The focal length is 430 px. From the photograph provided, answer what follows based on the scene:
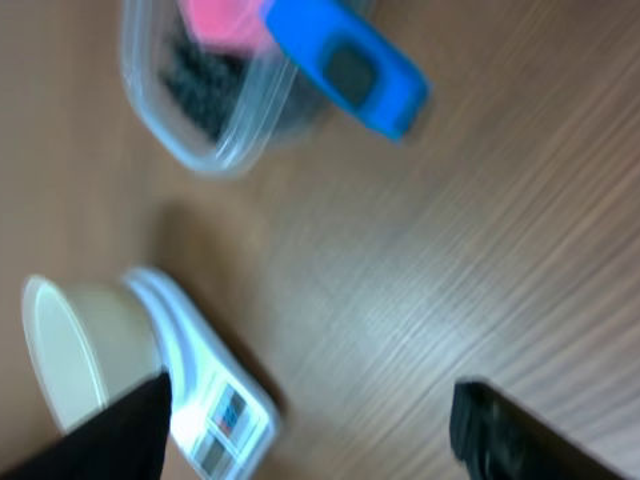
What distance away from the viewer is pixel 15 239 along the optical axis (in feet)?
2.044

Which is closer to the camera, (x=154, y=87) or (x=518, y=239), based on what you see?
(x=518, y=239)

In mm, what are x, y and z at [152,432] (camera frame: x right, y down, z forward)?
(-32, 37, 83)

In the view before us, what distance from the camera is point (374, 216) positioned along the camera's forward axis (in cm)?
25.2

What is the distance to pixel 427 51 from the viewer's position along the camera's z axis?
21.1 centimetres

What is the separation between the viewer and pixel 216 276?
0.371 m

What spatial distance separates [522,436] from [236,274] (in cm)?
30.0

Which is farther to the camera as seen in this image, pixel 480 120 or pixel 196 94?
pixel 196 94

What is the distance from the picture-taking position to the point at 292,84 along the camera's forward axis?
0.213 meters

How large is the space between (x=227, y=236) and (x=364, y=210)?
0.454ft

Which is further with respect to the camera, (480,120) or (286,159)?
(286,159)

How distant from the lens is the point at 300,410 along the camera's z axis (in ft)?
1.096

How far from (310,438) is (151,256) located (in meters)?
0.239

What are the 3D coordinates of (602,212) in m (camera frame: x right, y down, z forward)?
(0.116, -0.011, 0.177)

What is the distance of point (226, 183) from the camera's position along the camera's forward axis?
0.336 m

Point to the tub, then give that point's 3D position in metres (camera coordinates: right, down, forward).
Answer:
(184, 127), at (-0.078, -0.065, 0.249)

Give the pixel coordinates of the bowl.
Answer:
(76, 354)

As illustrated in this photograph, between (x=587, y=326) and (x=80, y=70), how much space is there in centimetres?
51.4

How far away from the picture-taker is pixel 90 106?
0.465 meters
